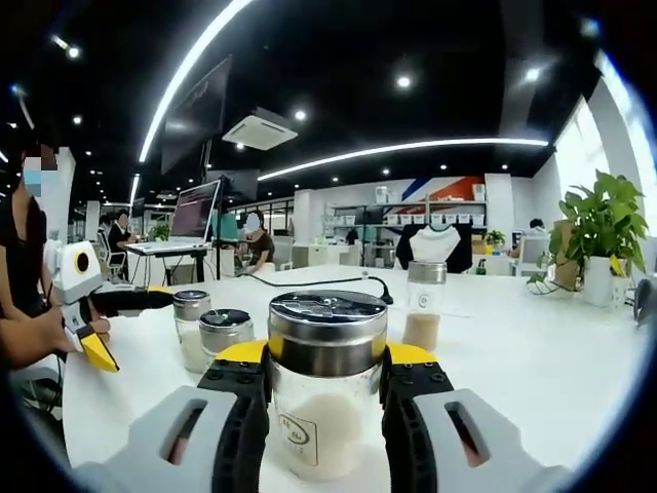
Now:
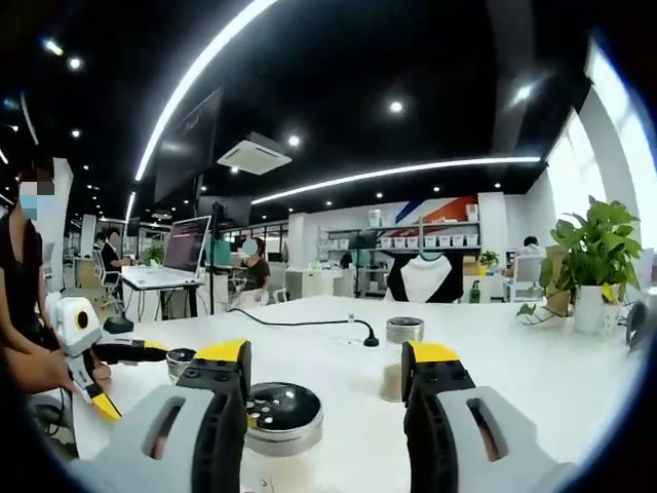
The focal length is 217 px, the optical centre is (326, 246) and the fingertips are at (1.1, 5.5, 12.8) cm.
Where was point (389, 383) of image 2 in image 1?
[414, 329]
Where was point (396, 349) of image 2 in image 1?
[417, 301]
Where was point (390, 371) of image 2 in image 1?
[416, 317]
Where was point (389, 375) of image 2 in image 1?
[415, 321]
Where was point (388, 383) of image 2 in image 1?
[413, 330]
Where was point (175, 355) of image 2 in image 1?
[182, 295]
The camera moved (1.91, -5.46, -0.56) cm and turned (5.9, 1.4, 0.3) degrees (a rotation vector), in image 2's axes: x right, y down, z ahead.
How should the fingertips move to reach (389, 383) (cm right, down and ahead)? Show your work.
Same point in image 1: (414, 329)
Lens distortion: too large to triangulate
Estimated depth ≈ 25.1 cm
Right of the camera ≈ 8.8 cm
Down from the camera ≈ 19.3 cm
From the fingertips = (right, down, depth) - fingertips = (8.8, 19.3, 25.1) - (1.1, 5.5, 12.8) = (7.7, 13.8, 12.3) cm
Between the fingers? no
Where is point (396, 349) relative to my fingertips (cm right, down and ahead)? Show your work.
Same point in image 1: (417, 301)
Lens distortion: too large to triangulate
Estimated depth ≈ 25.1 cm
Right of the camera ≈ 9.2 cm
Down from the camera ≈ 13.6 cm
From the fingertips = (right, down, depth) - fingertips = (9.2, 13.6, 25.1) - (1.1, 5.5, 12.8) = (8.1, 8.1, 12.3) cm
Between the fingers? no
